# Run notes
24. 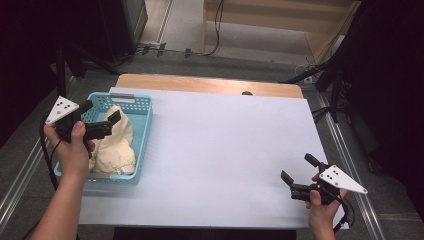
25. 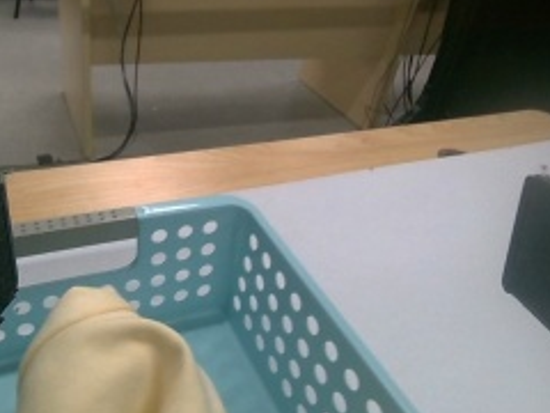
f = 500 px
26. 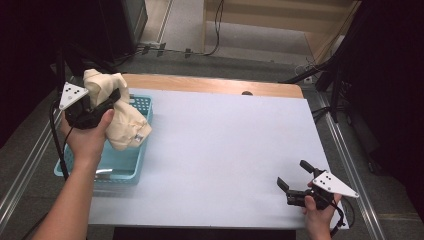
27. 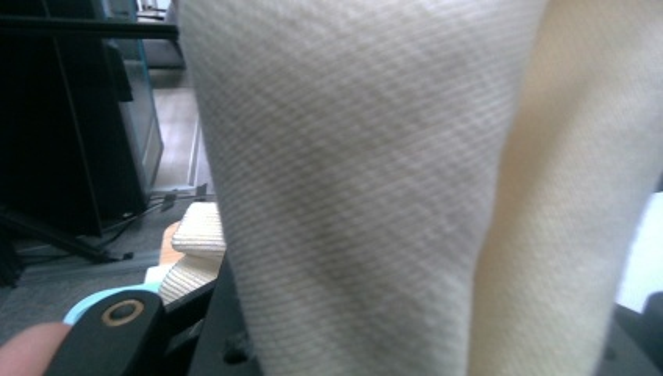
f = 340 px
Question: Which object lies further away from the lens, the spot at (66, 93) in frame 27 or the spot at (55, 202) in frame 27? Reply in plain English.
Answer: The spot at (55, 202) in frame 27, by depth.

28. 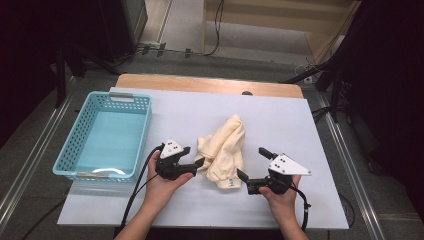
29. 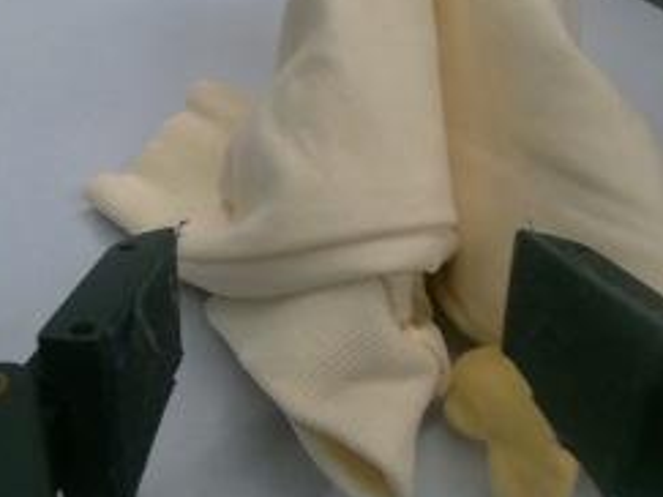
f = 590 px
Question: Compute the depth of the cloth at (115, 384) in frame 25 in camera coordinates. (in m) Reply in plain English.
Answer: The camera is 0.158 m from the cloth at (115, 384) in frame 25.

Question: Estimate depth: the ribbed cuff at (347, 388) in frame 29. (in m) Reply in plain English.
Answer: Depth: 0.131 m.

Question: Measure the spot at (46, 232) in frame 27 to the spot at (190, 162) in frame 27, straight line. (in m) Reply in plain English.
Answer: It comes to 0.880 m.

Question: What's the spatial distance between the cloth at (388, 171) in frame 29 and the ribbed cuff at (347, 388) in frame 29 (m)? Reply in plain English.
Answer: roughly 0.050 m

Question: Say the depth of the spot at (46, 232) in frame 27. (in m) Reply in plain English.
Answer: Roughly 1.101 m.

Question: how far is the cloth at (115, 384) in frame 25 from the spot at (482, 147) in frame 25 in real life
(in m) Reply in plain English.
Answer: That's roughly 0.582 m.

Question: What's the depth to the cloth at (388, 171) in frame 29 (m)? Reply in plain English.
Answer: It's roughly 0.136 m from the lens.

